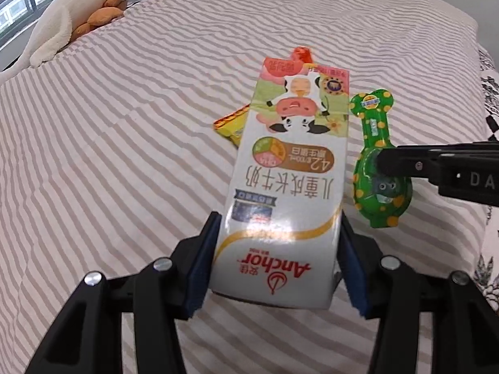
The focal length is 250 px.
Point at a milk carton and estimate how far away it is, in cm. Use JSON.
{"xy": [278, 232], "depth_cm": 9.3}
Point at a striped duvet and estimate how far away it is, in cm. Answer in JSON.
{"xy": [96, 160], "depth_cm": 29.0}
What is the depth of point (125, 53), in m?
0.47
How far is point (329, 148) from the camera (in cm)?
10.8
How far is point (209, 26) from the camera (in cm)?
53.6
